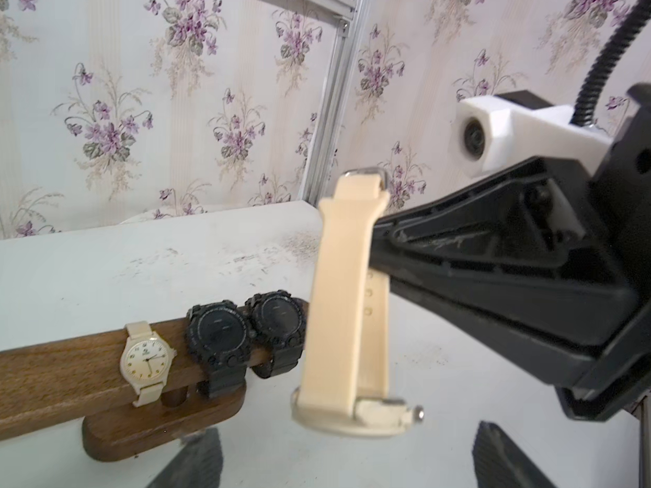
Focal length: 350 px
[INFO] the cream-dialled watch at 148,359 fingertip range: 210 mm
[INFO] the cream watch at 346,315 fingertip range: 37 mm
